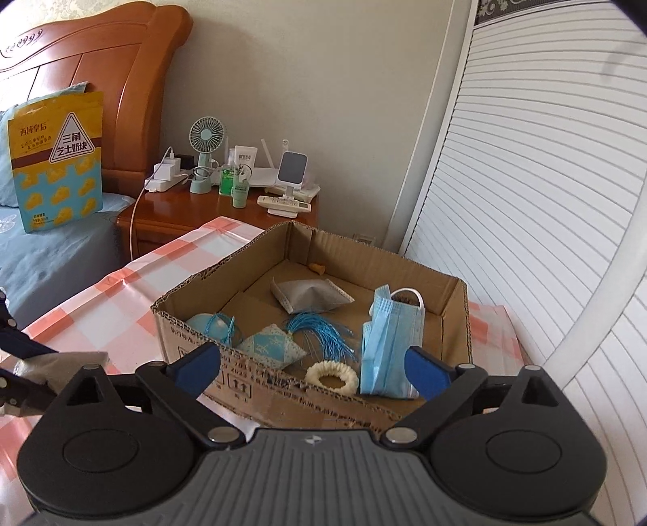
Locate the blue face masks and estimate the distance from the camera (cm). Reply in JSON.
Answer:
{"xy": [390, 343], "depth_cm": 24.6}

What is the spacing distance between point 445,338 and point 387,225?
77.2 cm

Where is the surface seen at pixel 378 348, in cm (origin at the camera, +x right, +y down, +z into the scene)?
(5.3, 5.9, 24.7)

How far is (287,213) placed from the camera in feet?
2.416

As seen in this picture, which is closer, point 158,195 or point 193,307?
point 193,307

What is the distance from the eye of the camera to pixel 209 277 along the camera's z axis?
0.912 feet

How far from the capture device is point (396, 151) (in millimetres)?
901

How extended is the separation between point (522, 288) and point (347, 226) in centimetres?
70.5

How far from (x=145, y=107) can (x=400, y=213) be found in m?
0.885

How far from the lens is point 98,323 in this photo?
0.893 feet

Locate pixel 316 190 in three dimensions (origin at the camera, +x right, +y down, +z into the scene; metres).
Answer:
(0.003, -0.262, 0.874)

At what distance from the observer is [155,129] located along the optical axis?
711mm

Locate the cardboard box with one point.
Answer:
(456, 311)

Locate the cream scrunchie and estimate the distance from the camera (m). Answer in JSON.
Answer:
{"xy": [333, 376], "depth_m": 0.265}

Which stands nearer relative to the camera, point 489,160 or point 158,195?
point 489,160

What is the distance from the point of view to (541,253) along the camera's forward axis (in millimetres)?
395

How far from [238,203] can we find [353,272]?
429 mm

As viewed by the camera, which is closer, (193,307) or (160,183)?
(193,307)

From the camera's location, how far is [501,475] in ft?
0.121

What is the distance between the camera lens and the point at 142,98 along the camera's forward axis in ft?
2.019
